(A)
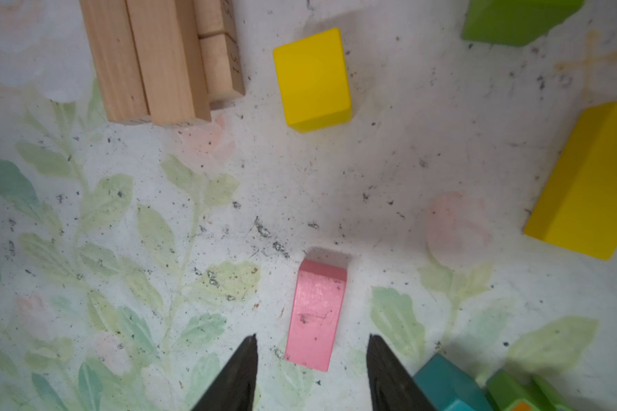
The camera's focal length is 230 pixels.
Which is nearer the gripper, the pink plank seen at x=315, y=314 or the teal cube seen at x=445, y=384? the pink plank
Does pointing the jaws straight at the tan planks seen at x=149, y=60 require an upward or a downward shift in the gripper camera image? up
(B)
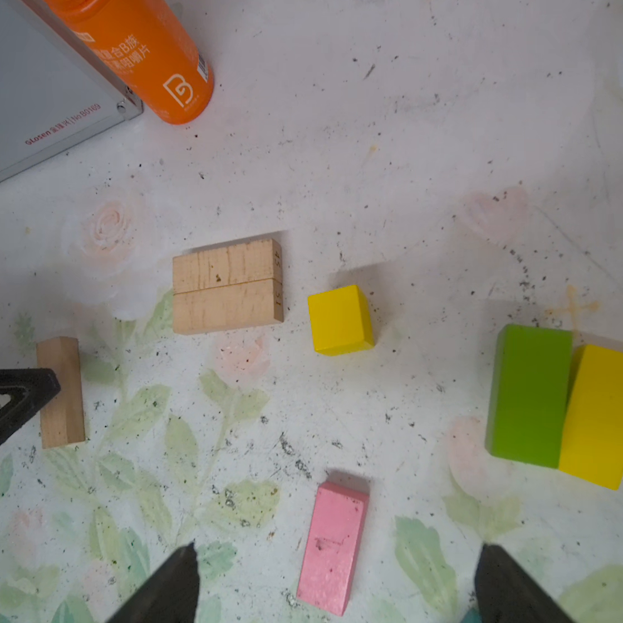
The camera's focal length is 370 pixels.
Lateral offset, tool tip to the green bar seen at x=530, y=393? 9.3 centimeters to the right
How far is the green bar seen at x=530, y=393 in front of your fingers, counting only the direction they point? around 8.6 centimeters
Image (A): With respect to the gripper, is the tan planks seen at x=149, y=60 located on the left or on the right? left
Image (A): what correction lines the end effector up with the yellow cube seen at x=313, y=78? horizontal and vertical 0.2 centimeters to the right, then 9.3 centimeters up
